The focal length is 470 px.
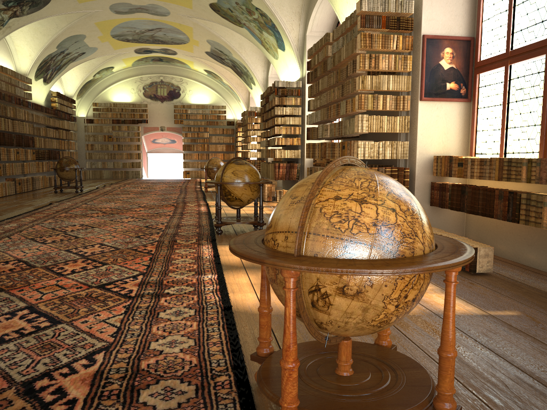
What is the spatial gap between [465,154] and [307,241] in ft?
20.8

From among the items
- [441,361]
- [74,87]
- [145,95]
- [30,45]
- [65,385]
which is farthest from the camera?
[145,95]

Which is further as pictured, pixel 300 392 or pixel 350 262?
pixel 300 392

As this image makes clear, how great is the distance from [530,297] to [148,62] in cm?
2953

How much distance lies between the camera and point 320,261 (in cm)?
207

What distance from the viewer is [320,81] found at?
9587 millimetres

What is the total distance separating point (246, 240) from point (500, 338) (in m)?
2.46

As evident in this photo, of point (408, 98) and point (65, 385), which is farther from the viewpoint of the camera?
point (408, 98)

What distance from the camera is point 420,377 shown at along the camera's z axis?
8.50 feet

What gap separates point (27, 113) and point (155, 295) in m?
18.8

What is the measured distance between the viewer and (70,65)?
970 inches

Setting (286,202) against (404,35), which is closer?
(286,202)

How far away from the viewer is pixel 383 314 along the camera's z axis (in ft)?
7.33

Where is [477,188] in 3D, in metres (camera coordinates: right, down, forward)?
(2.73, -0.35, 6.35)

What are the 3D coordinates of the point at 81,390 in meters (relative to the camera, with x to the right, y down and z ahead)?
(-1.16, 1.07, 2.87)

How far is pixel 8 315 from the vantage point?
4.22 metres

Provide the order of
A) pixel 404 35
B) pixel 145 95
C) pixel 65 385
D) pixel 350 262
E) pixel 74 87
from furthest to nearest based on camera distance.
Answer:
pixel 145 95 > pixel 74 87 > pixel 404 35 > pixel 65 385 > pixel 350 262

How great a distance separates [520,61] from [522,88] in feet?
1.17

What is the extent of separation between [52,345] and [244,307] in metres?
1.70

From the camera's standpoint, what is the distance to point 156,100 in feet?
103

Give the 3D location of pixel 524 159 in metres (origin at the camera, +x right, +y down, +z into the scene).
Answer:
(2.88, -0.63, 5.44)

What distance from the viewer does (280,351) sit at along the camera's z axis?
9.64 ft

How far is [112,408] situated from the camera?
2.65 meters
